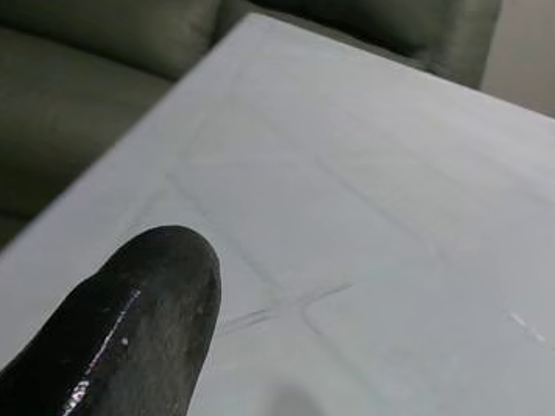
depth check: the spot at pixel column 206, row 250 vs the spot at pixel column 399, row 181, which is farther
spot at pixel column 399, row 181

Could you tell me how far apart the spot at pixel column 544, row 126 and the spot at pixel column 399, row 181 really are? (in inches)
16.6

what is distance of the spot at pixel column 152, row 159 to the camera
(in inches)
12.9

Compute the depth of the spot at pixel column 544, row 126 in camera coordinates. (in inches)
29.5

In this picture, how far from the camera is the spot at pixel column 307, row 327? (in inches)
9.3

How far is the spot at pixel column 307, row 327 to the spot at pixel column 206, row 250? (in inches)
5.6

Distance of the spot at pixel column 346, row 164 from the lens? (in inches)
16.3

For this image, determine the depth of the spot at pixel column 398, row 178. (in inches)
16.8

